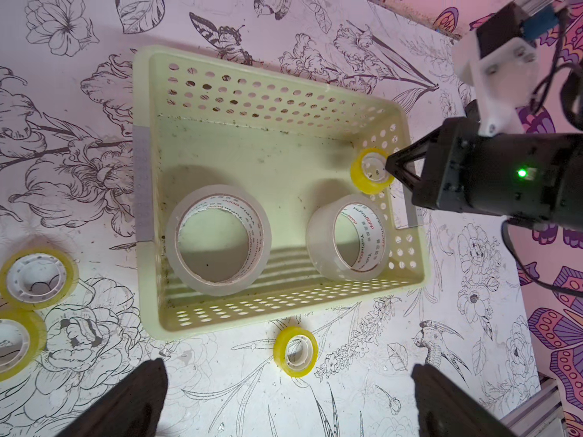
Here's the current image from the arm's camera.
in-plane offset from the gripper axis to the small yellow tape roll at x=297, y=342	0.011 m right, 0.167 m down
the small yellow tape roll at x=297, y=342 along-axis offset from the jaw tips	0.159 m
